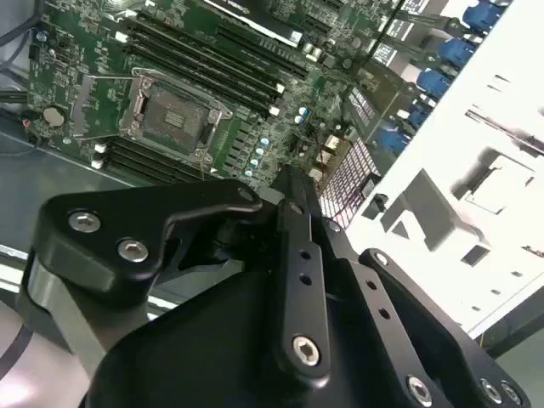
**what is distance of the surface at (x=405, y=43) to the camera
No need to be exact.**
25 centimeters

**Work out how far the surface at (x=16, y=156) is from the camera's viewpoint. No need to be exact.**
33 centimeters

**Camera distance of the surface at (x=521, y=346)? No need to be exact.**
172 centimeters

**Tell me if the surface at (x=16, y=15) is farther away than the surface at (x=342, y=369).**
yes

